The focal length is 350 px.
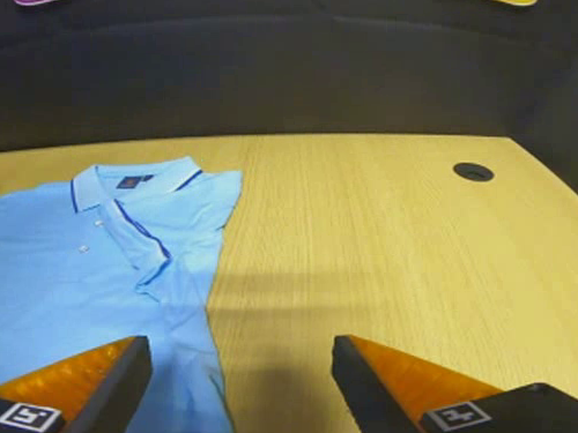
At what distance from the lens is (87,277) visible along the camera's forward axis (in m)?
0.279

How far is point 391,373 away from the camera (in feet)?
0.362

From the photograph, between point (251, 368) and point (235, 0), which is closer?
point (251, 368)

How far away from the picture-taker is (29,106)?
44.2 cm

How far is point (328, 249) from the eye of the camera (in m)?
0.320

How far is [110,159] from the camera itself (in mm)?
488

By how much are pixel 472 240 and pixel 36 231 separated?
484mm

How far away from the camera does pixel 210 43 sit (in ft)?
1.325

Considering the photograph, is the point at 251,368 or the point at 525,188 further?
the point at 525,188

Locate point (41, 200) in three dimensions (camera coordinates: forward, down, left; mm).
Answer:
(379, -25, 327)

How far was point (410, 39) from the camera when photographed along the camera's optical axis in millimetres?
400

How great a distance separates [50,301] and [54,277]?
3.4cm

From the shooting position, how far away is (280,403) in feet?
0.633

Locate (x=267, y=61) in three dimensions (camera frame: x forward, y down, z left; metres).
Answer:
(0.437, -0.241, 0.023)

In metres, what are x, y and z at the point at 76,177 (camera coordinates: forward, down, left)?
(0.414, -0.063, 0.288)

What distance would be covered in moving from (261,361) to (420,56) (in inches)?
18.59

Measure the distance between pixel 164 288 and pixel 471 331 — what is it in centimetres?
25.6

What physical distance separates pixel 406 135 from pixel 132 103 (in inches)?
17.47

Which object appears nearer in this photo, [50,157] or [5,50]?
[5,50]

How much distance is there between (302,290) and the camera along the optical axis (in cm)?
27.7

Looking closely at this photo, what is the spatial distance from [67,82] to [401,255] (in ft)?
1.746

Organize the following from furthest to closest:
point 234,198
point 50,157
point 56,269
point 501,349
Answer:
point 50,157 → point 234,198 → point 56,269 → point 501,349

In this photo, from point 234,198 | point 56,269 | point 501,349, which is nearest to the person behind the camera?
point 501,349
